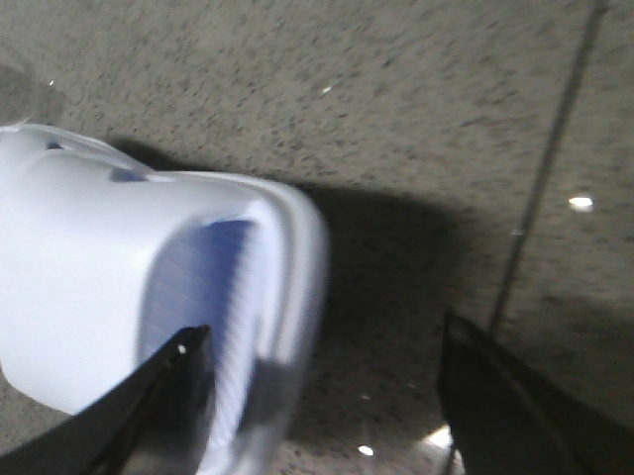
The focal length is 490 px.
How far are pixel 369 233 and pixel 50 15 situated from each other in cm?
40.9

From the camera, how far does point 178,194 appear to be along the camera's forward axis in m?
0.15

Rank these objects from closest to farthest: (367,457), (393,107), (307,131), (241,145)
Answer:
1. (367,457)
2. (393,107)
3. (307,131)
4. (241,145)

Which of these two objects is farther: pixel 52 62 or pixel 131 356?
pixel 52 62

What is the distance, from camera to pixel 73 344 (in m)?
0.15

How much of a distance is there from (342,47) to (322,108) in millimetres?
30

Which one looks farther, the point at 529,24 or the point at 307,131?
the point at 307,131

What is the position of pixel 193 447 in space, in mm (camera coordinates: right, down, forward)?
(-25, 46, 102)

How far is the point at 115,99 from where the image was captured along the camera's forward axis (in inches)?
13.53

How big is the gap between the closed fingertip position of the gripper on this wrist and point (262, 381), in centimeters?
3.2

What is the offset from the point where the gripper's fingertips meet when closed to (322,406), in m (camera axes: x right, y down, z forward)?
(0.000, 0.039, 0.076)

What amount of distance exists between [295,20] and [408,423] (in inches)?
7.85

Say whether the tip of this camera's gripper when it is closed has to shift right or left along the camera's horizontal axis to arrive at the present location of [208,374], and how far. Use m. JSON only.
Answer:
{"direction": "left", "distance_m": 0.027}

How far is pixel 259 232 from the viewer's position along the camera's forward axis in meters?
0.14

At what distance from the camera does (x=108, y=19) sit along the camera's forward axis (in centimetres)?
37.7

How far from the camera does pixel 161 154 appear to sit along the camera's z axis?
0.972 feet

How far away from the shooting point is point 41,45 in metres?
0.44

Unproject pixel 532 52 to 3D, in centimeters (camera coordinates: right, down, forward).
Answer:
(7.9, -6.3, 17.8)

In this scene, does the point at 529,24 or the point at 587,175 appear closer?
the point at 587,175

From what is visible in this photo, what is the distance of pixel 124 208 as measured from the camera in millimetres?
159

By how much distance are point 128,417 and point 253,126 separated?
0.20m

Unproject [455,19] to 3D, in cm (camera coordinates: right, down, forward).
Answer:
(5.7, -8.4, 20.0)

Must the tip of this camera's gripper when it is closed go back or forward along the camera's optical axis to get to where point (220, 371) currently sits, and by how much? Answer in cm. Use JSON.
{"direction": "forward", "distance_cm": 2.5}

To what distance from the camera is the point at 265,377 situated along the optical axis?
141mm

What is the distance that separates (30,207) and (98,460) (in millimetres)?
137

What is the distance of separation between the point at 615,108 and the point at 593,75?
14mm

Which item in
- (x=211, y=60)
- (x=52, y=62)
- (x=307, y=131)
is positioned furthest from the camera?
(x=52, y=62)
